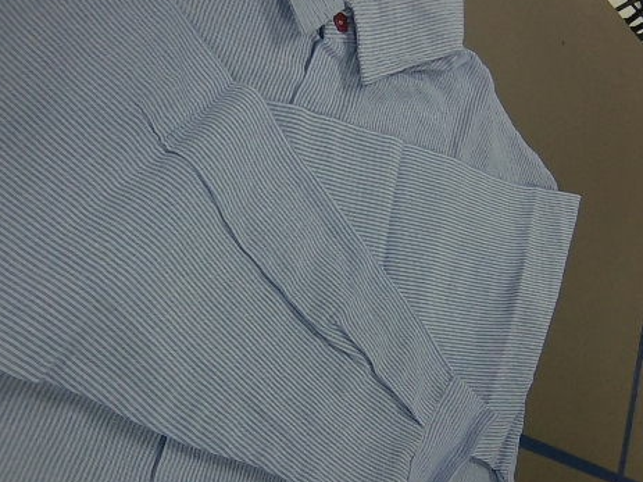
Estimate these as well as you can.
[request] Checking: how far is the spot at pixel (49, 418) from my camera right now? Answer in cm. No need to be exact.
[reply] 28
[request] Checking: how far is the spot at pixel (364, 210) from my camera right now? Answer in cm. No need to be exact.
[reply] 40
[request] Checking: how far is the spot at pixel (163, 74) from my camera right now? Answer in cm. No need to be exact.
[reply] 32
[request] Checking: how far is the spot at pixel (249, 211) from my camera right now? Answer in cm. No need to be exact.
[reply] 34
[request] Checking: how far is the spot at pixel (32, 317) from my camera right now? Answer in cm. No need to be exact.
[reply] 26
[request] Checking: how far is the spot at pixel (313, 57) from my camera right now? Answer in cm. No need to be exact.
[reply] 38
